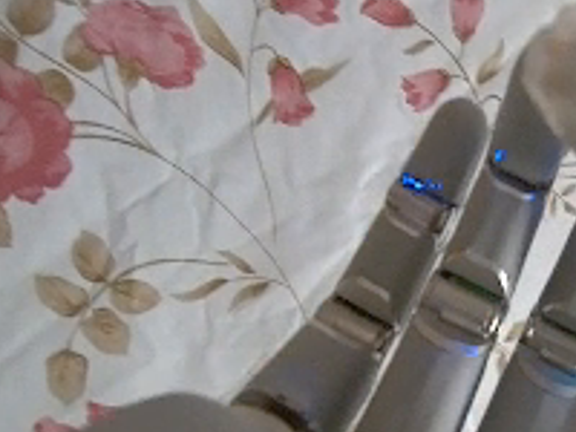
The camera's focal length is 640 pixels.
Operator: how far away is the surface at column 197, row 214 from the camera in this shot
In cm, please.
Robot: Its depth is about 32.3 centimetres.
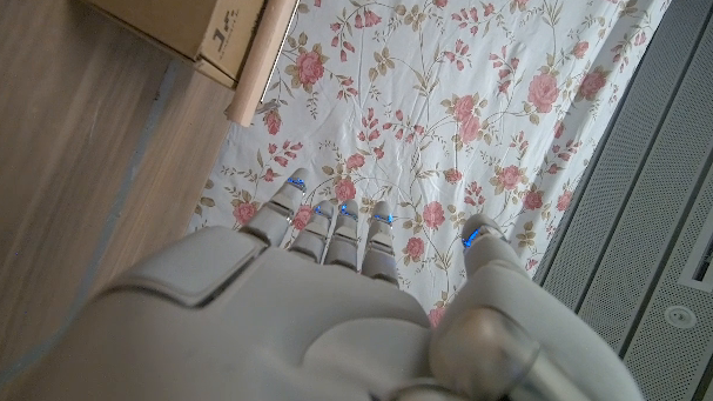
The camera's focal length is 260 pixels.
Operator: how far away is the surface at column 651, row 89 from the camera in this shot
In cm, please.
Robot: Its depth is about 128.0 centimetres.
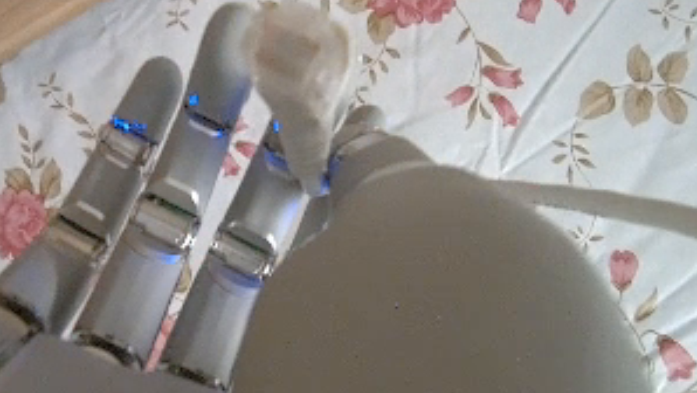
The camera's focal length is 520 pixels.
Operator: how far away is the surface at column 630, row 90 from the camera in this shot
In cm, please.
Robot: Its depth is about 39.9 centimetres.
